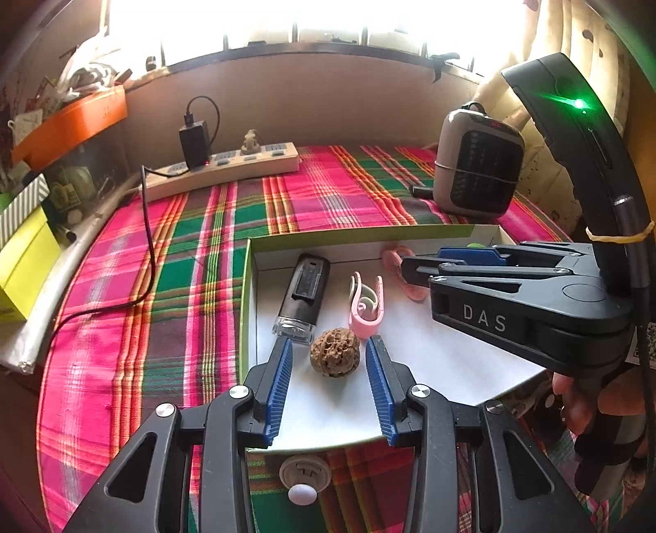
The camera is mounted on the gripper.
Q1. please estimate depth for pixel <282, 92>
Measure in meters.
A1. about 0.393 m

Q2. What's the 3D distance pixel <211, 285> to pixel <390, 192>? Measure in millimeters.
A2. about 246 mm

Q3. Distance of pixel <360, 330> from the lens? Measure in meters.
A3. about 0.159 m

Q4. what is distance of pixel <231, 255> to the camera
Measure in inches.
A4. about 8.6 in

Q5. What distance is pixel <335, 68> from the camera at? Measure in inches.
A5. about 14.6 in

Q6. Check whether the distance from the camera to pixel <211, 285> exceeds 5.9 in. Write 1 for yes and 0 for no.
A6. 1

